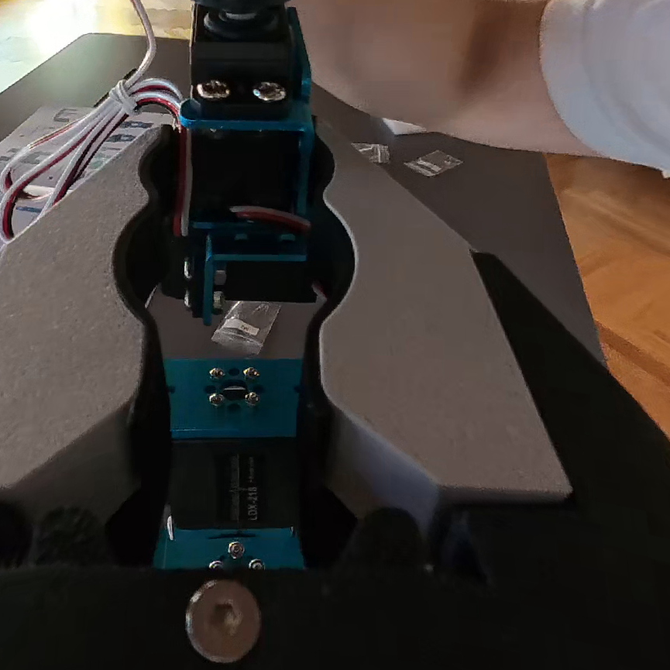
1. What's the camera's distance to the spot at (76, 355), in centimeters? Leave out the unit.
7.7
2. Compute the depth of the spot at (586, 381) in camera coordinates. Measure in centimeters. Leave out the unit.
8.3
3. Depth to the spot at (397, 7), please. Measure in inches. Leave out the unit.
13.4
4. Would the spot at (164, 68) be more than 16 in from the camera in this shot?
Yep
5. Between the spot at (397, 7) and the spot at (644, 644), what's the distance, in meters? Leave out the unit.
0.351
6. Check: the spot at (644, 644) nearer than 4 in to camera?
Yep
